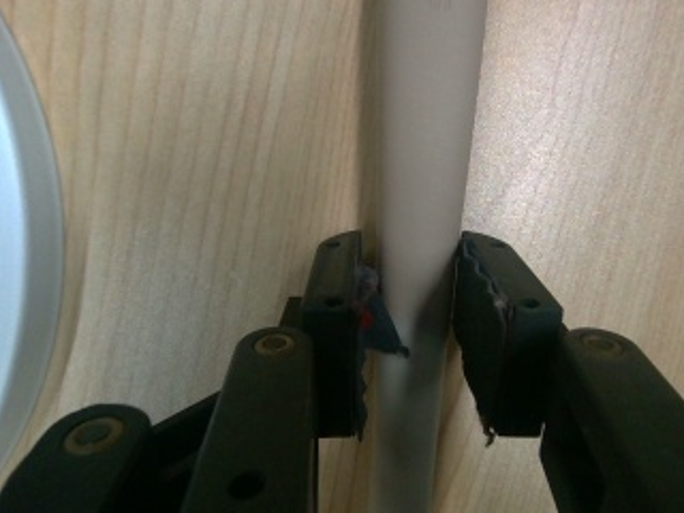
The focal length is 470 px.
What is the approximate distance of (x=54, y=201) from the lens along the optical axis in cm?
11.3

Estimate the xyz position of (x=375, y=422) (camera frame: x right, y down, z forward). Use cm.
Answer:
(0.7, 3.5, 9.8)

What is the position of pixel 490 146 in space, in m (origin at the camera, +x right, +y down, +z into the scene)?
(0.036, -0.027, 0.110)

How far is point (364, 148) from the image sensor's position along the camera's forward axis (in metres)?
0.11

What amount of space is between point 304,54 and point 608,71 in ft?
0.24

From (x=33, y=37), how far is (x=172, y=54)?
0.03 m

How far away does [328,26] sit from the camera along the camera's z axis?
0.11 m

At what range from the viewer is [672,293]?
0.360 ft

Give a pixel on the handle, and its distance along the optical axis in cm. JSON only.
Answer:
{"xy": [424, 129], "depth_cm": 8.1}

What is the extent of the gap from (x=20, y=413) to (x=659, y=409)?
131 millimetres

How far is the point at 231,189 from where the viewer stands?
11.4 cm

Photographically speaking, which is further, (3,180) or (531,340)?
(3,180)

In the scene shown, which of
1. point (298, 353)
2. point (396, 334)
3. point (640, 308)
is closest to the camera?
point (298, 353)

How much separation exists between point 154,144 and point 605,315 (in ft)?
0.39

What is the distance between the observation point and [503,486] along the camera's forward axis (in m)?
0.12

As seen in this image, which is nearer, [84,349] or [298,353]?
[298,353]

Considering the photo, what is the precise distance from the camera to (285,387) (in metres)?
0.06

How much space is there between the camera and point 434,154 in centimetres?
8.3
